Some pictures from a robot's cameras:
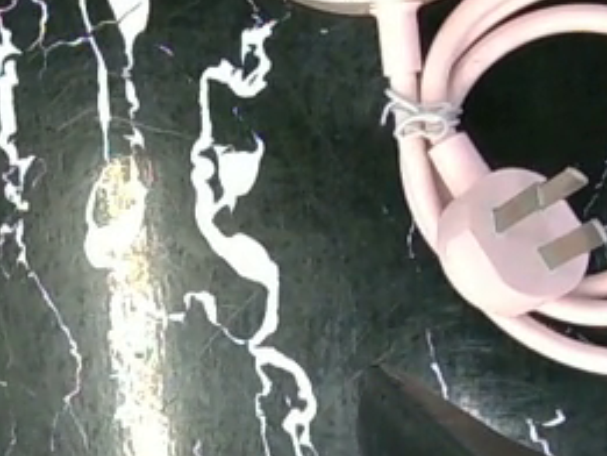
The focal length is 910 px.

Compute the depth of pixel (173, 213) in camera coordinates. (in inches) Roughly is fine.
About 11 in from the camera.
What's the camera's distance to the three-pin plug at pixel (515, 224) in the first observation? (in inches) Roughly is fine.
It's 10 in away.
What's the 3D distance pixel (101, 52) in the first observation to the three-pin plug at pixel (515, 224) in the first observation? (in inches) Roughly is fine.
The distance is about 5 in.
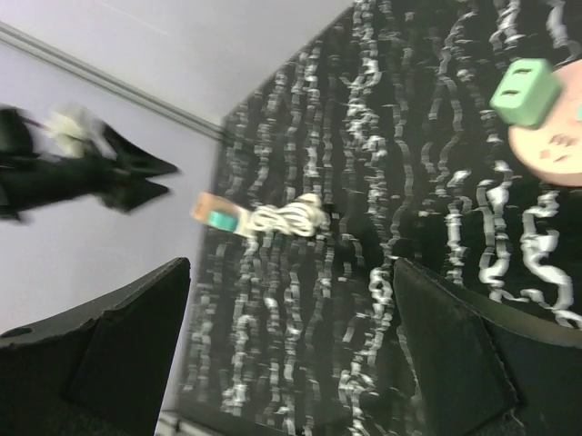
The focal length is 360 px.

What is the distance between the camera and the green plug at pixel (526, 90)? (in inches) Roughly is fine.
Somewhere near 11 in.
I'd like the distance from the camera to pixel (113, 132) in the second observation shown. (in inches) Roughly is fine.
It's about 19 in away.
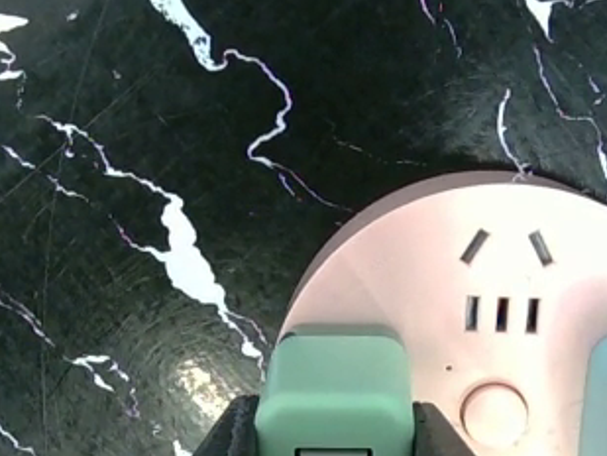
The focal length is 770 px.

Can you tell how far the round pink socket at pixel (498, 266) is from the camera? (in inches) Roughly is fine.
The camera is 6 in from the round pink socket at pixel (498, 266).
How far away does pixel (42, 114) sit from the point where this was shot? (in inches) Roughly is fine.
Roughly 8 in.
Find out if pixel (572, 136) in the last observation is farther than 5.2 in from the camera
Yes
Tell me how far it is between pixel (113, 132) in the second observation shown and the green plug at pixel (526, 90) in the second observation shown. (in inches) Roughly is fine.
The distance is about 19 in.
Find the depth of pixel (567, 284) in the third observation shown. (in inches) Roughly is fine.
Around 6 in.
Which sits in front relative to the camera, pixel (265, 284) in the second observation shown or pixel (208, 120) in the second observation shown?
Pixel (265, 284) in the second observation shown is closer.
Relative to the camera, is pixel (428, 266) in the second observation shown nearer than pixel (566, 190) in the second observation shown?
No
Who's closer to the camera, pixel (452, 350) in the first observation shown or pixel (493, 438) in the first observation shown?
It's pixel (493, 438) in the first observation shown.
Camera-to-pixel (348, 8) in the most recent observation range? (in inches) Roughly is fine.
I'd estimate 7 in.
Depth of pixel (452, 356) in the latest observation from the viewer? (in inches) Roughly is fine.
Around 6 in.
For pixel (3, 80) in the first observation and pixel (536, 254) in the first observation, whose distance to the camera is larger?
Pixel (3, 80) in the first observation is the farther one.
